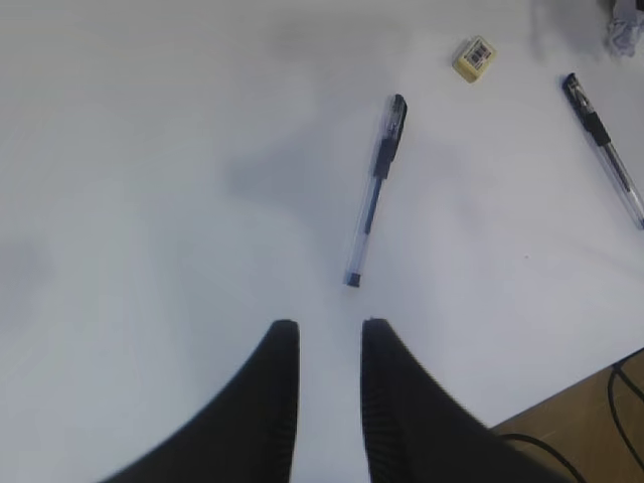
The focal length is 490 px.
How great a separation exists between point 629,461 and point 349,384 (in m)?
1.35

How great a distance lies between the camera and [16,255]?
28.7cm

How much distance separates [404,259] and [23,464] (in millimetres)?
261

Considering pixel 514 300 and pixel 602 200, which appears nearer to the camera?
pixel 514 300

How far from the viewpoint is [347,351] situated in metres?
0.34

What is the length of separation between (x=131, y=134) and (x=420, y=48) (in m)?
0.23

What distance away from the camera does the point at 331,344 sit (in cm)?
33.2

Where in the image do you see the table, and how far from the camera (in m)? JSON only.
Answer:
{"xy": [151, 151], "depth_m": 0.319}

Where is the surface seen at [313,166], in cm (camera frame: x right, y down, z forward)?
(-0.6, -4.2, 35.0)

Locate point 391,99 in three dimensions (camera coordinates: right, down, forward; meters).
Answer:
(0.053, -0.097, 0.379)

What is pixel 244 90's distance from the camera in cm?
34.5

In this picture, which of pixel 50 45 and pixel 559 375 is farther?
pixel 559 375

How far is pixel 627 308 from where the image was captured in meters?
0.41

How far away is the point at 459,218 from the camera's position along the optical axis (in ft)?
1.24

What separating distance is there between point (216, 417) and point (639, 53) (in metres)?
0.54

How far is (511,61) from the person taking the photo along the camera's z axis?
1.378 ft

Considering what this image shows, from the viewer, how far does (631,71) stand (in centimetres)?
45.9

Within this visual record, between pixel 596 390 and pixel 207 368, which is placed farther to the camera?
pixel 596 390
